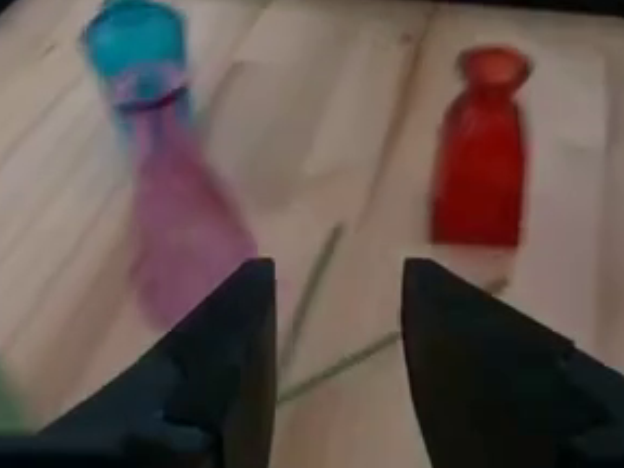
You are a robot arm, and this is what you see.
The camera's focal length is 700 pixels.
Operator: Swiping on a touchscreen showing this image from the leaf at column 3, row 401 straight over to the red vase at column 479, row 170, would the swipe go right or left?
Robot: right
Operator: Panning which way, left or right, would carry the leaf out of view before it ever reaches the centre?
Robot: right
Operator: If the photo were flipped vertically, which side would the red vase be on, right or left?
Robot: right
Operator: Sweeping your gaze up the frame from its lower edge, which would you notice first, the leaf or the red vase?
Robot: the leaf
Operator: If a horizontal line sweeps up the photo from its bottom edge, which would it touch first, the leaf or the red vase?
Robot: the leaf
